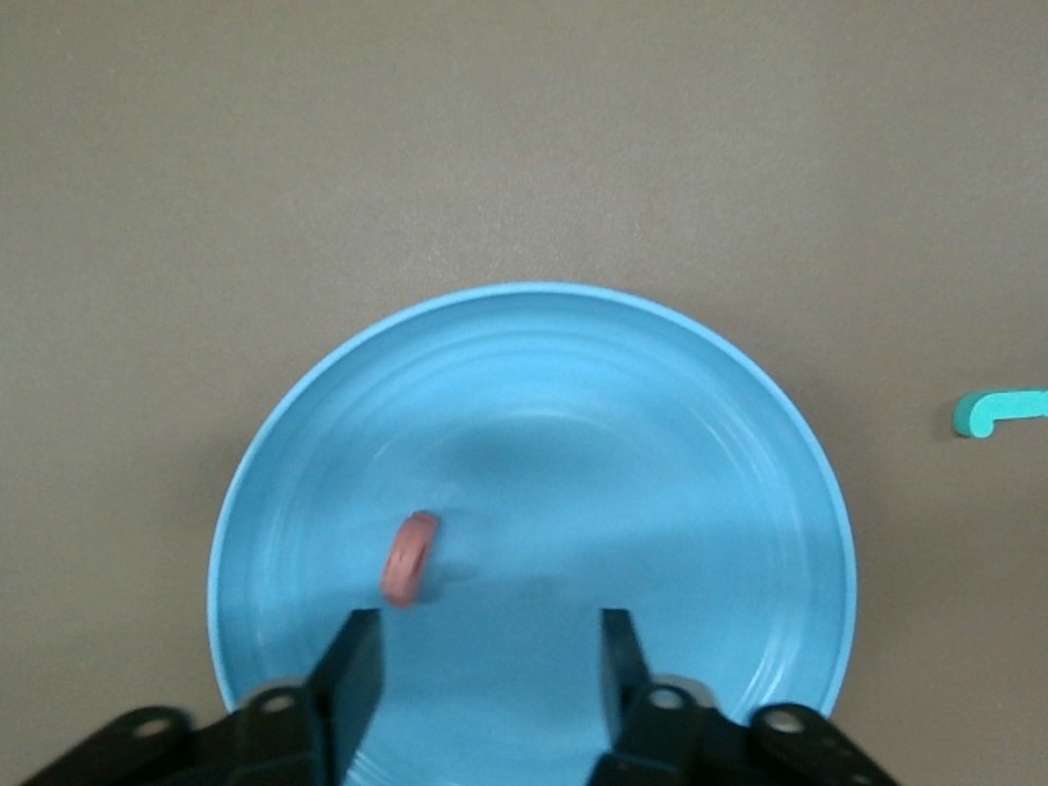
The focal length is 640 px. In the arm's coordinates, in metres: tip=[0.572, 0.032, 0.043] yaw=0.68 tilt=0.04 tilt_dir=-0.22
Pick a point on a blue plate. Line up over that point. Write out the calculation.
Blue plate: at (601, 454)
Going straight down, the gripper lands at: (494, 571)
Gap right in the picture ~ 0.036 m
Gap up in the picture ~ 0.038 m
Picture right, in the arm's axes = (cos(yaw), sin(yaw)) = (cos(0.68), sin(0.68)) = (0.778, 0.629)
Picture up, in the arm's axes = (-sin(yaw), cos(yaw)) = (-0.629, 0.778)
Move = gap right * picture right + gap up * picture up = 0.036 * (0.778, 0.629) + 0.038 * (-0.629, 0.778) = (0.004, 0.052) m
Target = tip + move = (0.572, 0.032) + (0.004, 0.052) = (0.576, 0.084) m
Length of the move = sqrt(0.004**2 + 0.052**2) = 0.052 m
Already lined up (within 0.02 m)? 0.052 >= 0.02, so no
